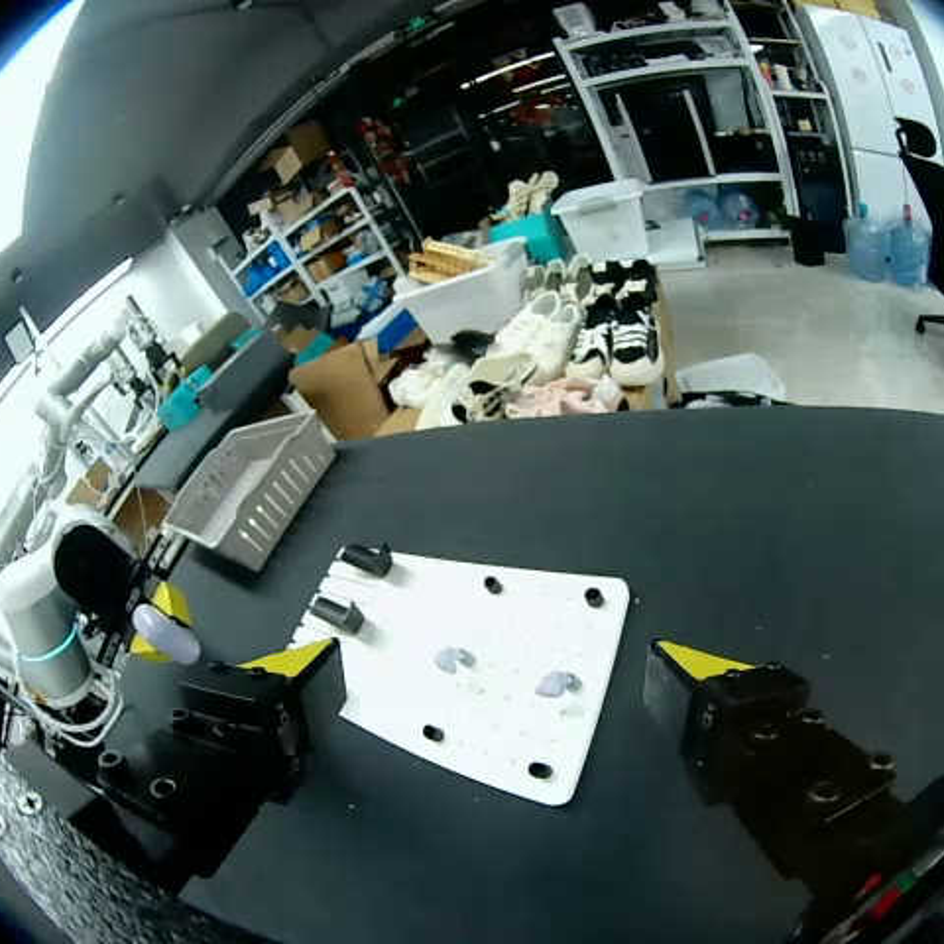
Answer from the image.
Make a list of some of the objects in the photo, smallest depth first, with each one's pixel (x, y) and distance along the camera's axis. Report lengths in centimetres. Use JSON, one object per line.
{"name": "small grey plastic part", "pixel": [553, 685], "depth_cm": 21.4}
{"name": "small grey plastic part", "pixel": [449, 659], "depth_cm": 25.2}
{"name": "white perforated board", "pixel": [498, 677], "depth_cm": 26.3}
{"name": "small grey plastic part", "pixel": [349, 618], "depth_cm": 31.8}
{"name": "small grey plastic part", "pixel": [378, 563], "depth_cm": 35.2}
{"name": "grey plastic basket", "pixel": [240, 498], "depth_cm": 67.3}
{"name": "black sneaker", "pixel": [636, 358], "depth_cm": 77.4}
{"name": "white sneaker", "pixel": [553, 345], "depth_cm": 91.9}
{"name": "white sneaker", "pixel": [518, 335], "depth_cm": 95.0}
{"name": "white plastic bin", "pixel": [606, 221], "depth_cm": 107.6}
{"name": "white plastic bin", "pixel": [478, 299], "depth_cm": 114.9}
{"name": "cardboard box", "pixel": [341, 386], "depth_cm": 160.8}
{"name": "cardboard box", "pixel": [319, 233], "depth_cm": 293.4}
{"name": "cardboard box", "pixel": [331, 260], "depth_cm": 327.4}

